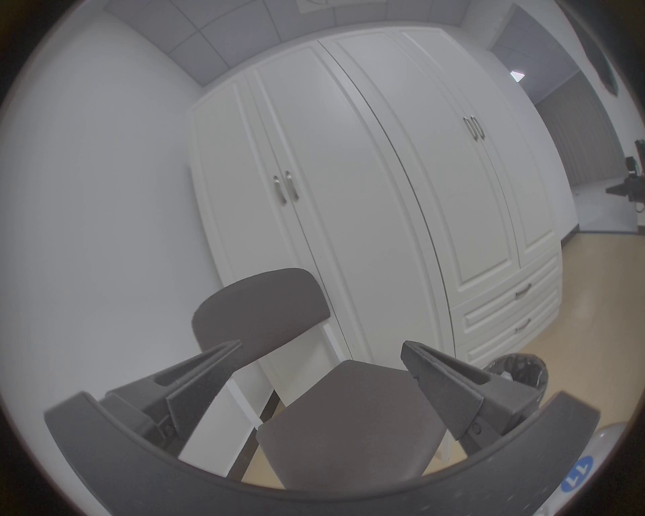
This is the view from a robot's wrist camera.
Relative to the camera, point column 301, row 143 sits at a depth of 21.6 in.
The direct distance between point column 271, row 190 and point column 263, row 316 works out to 16.6 in.
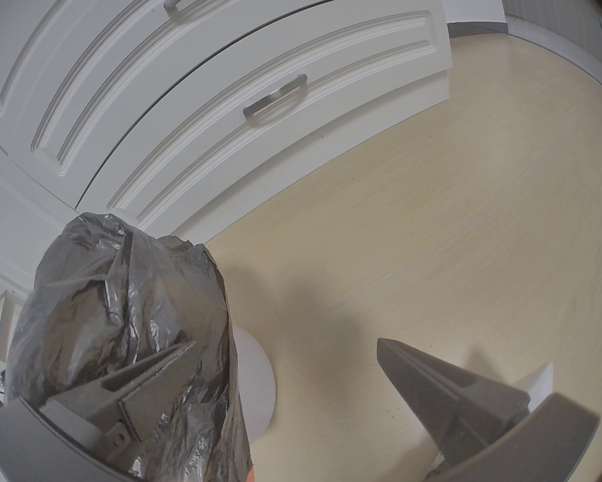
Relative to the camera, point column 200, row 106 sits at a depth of 8.7 in.
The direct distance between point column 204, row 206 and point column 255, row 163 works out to 5.1 in.
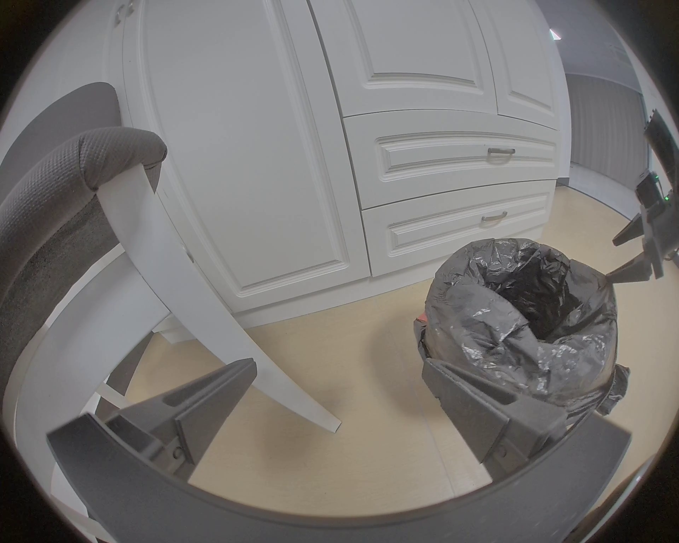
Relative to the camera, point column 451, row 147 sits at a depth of 12.2 in.
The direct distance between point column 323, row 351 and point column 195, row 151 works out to 19.9 in.
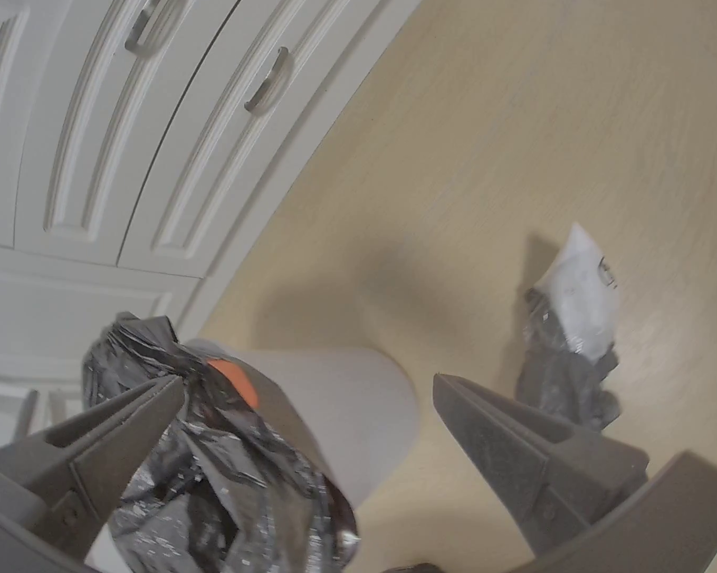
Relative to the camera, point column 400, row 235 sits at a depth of 14.9 in.
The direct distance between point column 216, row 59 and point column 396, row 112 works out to 11.1 in.
